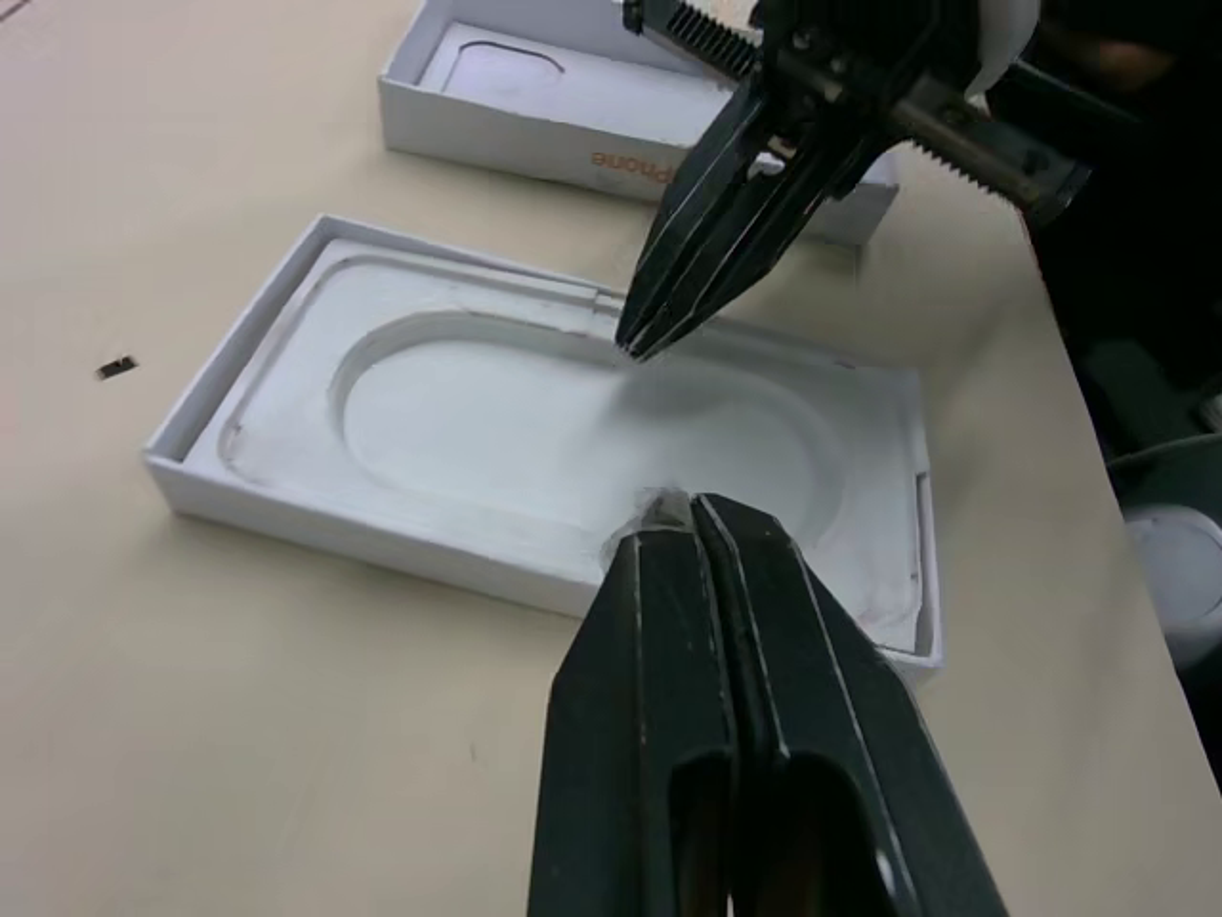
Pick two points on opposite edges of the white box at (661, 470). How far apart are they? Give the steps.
True span ≈ 18.8 cm
Edge pixels: (212, 354), (935, 542)
Span in pixels = √((935 - 212)² + (542 - 354)²) = 747 px
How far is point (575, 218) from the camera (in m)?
0.27
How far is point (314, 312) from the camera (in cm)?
20.5
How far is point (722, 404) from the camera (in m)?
0.21
